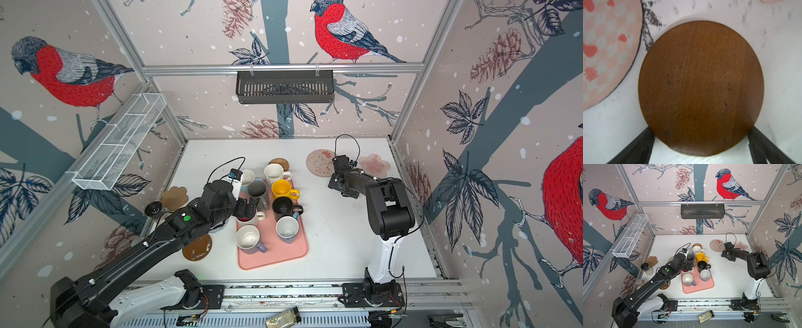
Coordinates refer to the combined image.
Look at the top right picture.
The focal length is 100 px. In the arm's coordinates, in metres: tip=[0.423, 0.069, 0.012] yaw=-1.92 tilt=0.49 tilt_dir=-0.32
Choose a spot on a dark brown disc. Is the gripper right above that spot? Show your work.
Dark brown disc: pixel (701, 85)
Going straight down, the gripper lands at: (700, 130)
Gap right in the picture ~ 0.001 m
Gap up in the picture ~ 0.040 m
Picture right, in the arm's axes = (cos(yaw), sin(yaw)) = (cos(-1.92), sin(-1.92)) = (-0.342, -0.940)
Picture up, in the arm's axes = (-sin(yaw), cos(yaw)) = (0.940, -0.342)
Move = gap right * picture right + gap up * picture up = 0.001 * (-0.342, -0.940) + 0.040 * (0.940, -0.342) = (0.037, -0.015) m
Target = tip + move = (0.423, 0.069) + (0.037, -0.015) = (0.460, 0.054) m
Distance to move = sqrt(0.037**2 + (-0.015)**2) = 0.040 m
Lined up (within 0.02 m)? 0.040 >= 0.02, so no
